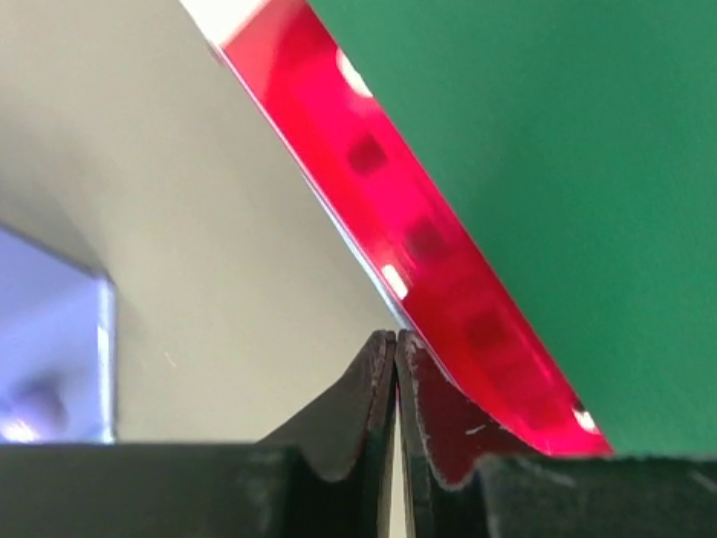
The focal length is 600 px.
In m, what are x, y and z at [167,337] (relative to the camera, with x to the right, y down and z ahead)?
(-0.065, 0.023, 0.208)

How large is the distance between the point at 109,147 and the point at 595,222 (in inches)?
5.71

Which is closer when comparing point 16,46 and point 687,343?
point 687,343

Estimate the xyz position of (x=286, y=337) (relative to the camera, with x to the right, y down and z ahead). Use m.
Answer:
(-0.021, 0.020, 0.180)

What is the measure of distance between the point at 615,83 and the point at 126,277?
16.7 cm

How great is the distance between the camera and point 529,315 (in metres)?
0.112

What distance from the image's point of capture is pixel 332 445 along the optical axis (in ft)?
0.262

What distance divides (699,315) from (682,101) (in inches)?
1.44

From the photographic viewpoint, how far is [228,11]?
0.134 meters

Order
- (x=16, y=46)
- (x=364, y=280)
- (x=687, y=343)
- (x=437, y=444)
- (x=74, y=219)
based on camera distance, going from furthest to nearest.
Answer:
(x=74, y=219), (x=16, y=46), (x=364, y=280), (x=687, y=343), (x=437, y=444)

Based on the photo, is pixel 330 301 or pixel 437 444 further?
pixel 330 301

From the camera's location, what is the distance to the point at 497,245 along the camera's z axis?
0.110 m

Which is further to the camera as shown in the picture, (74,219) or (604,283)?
(74,219)

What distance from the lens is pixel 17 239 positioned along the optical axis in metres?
0.227

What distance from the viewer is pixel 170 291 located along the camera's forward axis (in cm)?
19.7

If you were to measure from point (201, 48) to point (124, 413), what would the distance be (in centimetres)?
15.3

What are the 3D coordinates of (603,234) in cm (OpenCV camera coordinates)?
(4.2, -0.6, 10.1)

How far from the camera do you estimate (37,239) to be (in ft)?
0.726

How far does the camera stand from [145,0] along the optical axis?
0.154 m

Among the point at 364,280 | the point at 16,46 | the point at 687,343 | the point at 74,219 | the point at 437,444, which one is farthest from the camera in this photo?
the point at 74,219

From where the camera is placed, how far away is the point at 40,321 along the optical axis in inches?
7.42

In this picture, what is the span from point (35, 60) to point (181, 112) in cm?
5.6
